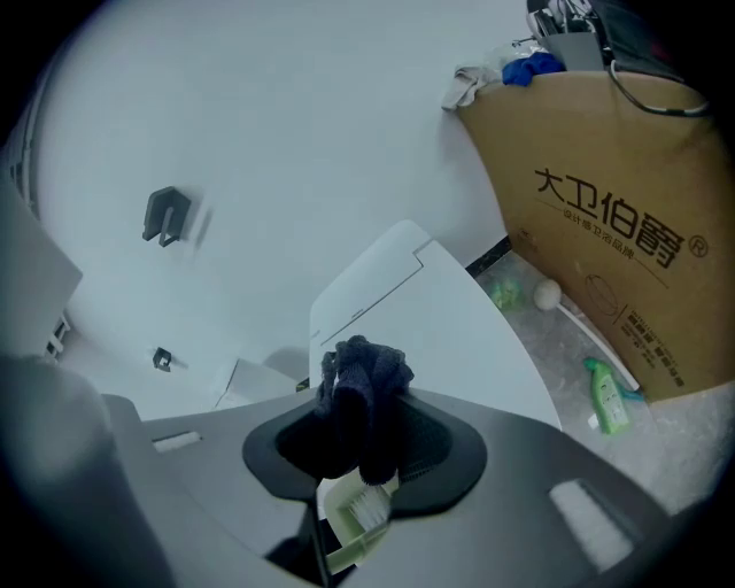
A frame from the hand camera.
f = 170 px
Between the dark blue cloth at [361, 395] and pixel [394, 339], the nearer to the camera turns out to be the dark blue cloth at [361, 395].
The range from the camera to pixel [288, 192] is 41.2 cm.
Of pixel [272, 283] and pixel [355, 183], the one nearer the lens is pixel [355, 183].
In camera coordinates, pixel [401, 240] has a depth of 37.6 cm.
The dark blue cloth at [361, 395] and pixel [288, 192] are 52.4 cm apart.
